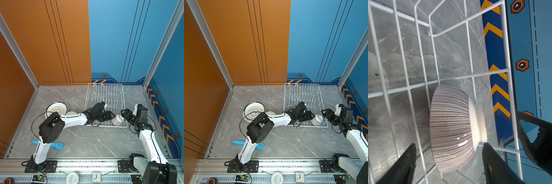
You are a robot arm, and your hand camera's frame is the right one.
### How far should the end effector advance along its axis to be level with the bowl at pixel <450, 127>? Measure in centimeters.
roughly 2.0 cm

